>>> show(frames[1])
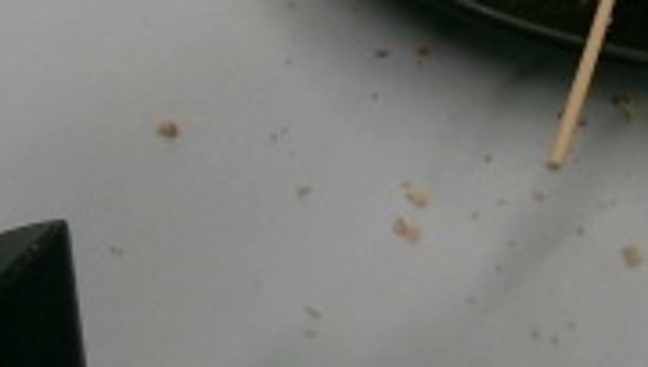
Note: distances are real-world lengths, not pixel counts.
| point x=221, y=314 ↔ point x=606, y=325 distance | 7.1 cm |
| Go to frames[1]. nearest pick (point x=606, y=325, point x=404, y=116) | point x=606, y=325 |
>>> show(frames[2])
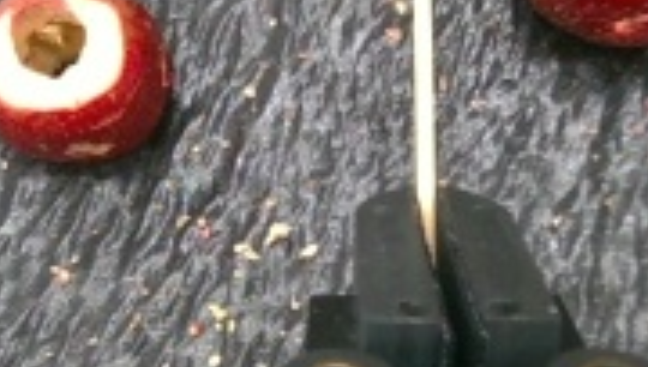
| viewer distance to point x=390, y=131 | 12.8 cm |
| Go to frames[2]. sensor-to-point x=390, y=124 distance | 12.8 cm |
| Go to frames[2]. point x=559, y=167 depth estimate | 12.3 cm |
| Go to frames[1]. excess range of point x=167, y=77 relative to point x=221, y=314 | 3.0 cm |
